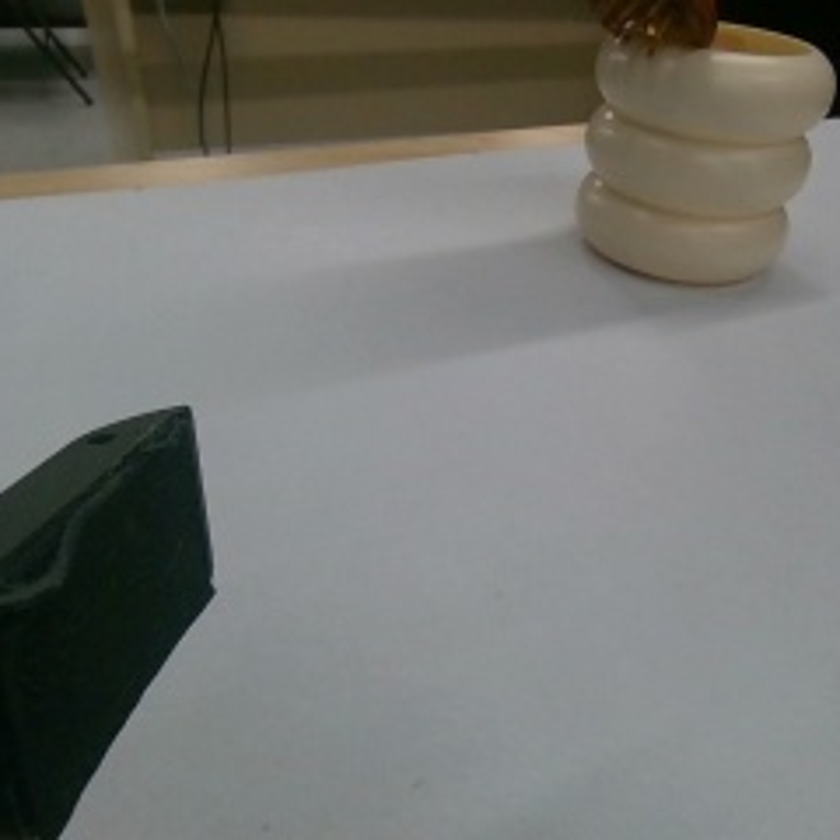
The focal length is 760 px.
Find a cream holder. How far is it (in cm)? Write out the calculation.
Position in the image: (698, 148)
Edge pixels: (586, 136), (808, 168)
Size in pixels = √((808 - 586)² + (168 - 136)²) = 224 px
True size ≈ 9.9 cm
Depth = focal length · true size / size in pixels = 760 · 9.9 / 224 = 33.6 cm
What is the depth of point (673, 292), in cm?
35.0
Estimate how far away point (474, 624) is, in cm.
18.8
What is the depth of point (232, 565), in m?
0.196
